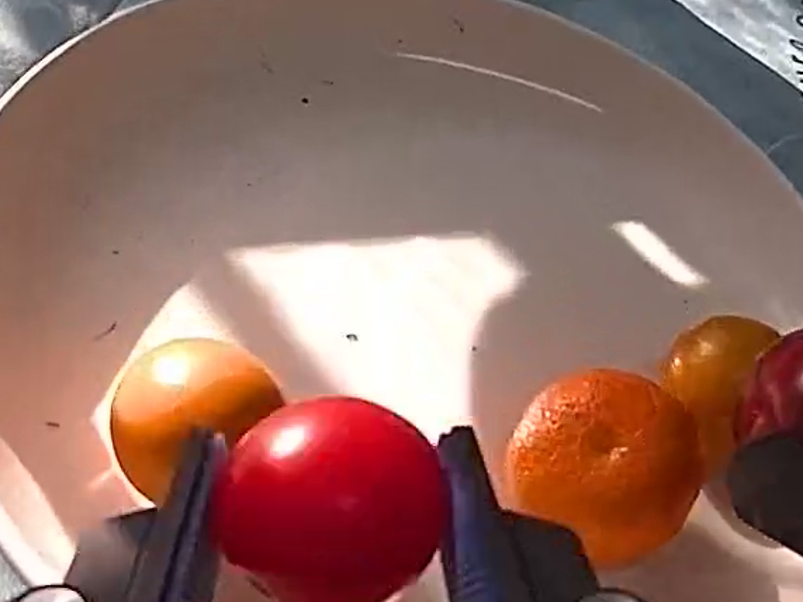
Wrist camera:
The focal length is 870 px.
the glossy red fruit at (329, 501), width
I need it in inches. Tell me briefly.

Maybe 1.1 inches.

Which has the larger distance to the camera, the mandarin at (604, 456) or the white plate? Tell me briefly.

The white plate.

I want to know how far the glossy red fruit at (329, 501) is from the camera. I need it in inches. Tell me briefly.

Its depth is about 4.0 inches.

